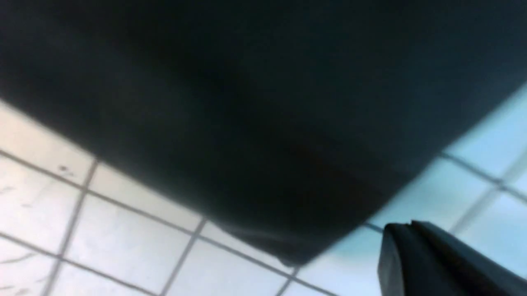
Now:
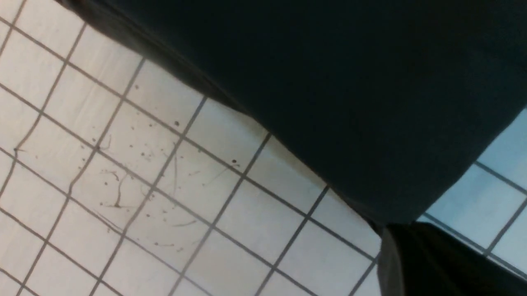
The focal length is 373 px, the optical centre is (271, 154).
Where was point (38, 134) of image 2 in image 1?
out of view
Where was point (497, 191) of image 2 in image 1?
[463, 186]
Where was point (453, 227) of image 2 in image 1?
hidden
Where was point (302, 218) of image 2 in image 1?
[190, 236]
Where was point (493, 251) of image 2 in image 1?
hidden
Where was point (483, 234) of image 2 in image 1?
hidden
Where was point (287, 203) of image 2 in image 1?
[163, 222]
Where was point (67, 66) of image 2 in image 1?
out of view
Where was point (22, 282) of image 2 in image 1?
out of view
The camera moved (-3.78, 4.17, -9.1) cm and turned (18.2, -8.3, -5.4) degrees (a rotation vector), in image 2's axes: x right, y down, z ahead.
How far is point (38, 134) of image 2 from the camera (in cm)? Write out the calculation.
Same point in image 1: out of view, so can't triangulate
Depth by eye ≈ 26.4 cm
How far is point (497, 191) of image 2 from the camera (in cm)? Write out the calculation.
Same point in image 1: (463, 186)
Lens distortion: small
Without the rotation = (463, 186) rotated by (-18.2, 8.3, 5.4) degrees = (550, 349)
Shift in y = 349 - 191 = 158 px
Pixels from centre = 349 - 154 = 195 px
Depth = (focal length * move down - pixels from centre * move ahead) / shift = (373 * 4.17 - 195 * (-9.1)) / 158 = (1555.41 - (-1774.5)) / 158 = 3329.91 / 158 = 21.1 cm
